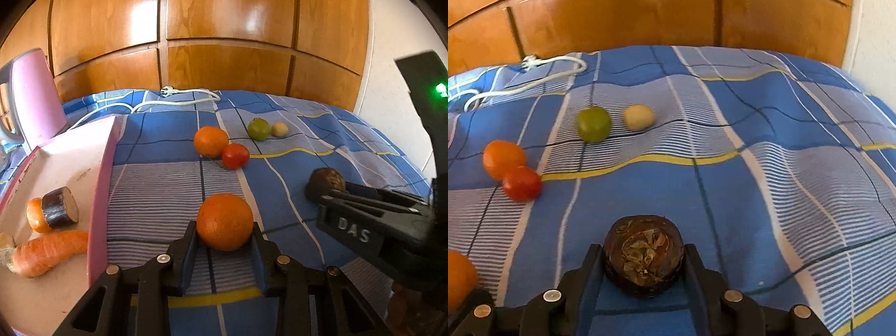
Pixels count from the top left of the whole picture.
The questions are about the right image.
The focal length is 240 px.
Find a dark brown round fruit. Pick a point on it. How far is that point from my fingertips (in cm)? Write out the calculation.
Where the fingertips would meet: at (644, 252), depth ≈ 12.9 cm
Dark brown round fruit: at (643, 261), depth ≈ 10.4 cm
Forward = object depth - fingertip depth = 10.4 - 12.9 = -2.5 cm
Right of the fingertips ≈ 0.0 cm
Down from the fingertips ≈ -0.3 cm
Total distance = √(forward² + right² + down²) = √((-2.5)² + 0.0² + (-0.3)²) = 2.5 cm
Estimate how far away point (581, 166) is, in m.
0.193
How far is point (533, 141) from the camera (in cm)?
22.4
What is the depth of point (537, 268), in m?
0.129
